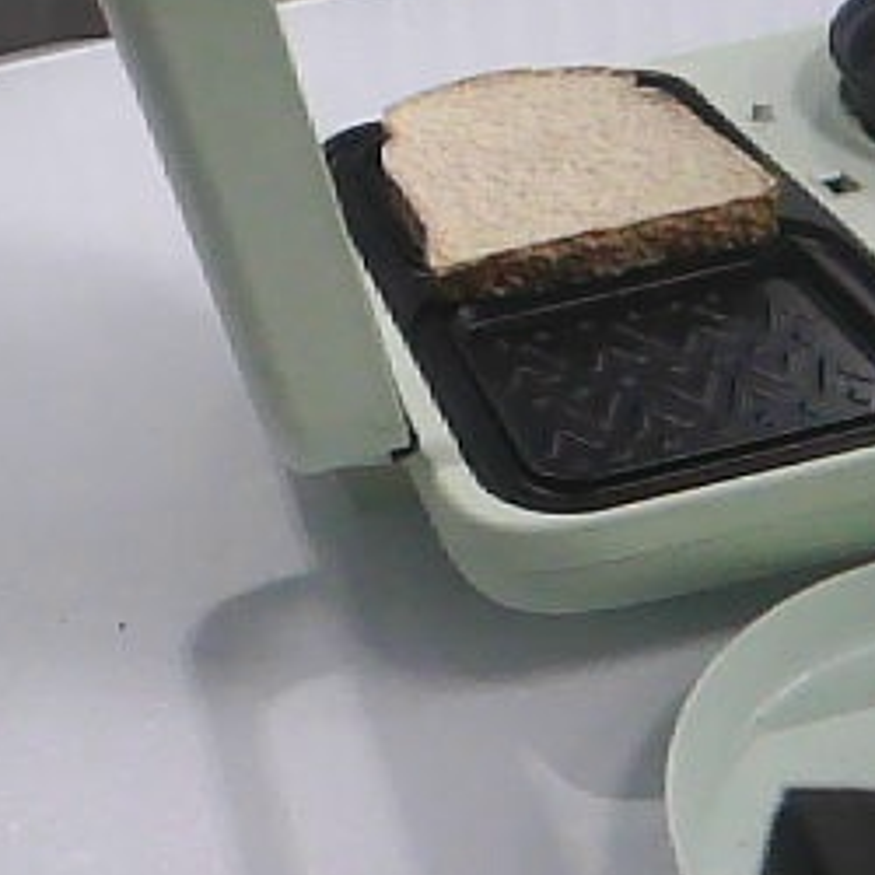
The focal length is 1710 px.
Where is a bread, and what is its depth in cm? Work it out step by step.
Pixel: (530, 180)
Edge pixels: (395, 199), (734, 145)
Apparent size = sqrt((734 - 395)**2 + (199 - 145)**2) = 343 px
Physical size ~ 10.7 cm
Depth = focal length * physical size / apparent size = 1710 * 10.7 / 343 = 53.3 cm
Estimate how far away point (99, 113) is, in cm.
82.0
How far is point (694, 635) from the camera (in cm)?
46.4
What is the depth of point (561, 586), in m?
0.431
